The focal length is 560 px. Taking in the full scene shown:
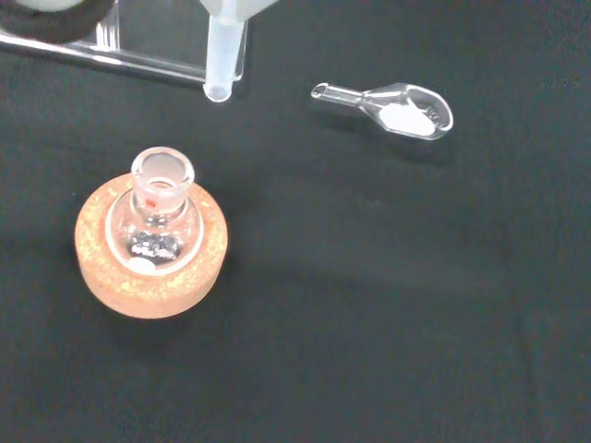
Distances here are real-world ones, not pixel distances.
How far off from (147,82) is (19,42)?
0.271 ft

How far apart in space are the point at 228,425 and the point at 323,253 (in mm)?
118

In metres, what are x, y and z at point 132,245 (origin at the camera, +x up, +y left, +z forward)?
(-0.012, 0.084, 0.288)

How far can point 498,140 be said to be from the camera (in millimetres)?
444

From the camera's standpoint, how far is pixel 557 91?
19.26 inches

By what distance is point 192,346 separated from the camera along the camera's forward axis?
31.0cm

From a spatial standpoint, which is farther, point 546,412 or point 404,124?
point 404,124

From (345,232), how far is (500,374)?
13.0cm

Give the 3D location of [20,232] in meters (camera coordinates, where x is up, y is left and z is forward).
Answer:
(-0.005, 0.153, 0.314)

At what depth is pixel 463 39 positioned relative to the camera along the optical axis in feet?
1.601

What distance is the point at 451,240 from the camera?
38.8 cm

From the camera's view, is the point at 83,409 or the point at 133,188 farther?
the point at 83,409

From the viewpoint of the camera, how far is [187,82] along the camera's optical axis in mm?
389

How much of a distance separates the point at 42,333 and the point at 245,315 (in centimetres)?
10.6

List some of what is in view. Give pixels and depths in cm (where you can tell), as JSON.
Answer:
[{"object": "funnel", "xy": [223, 56]}, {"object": "round-bottom flask", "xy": [155, 216], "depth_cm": 27.1}]

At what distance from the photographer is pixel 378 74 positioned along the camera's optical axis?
1.450 feet

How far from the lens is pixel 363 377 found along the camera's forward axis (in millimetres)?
328
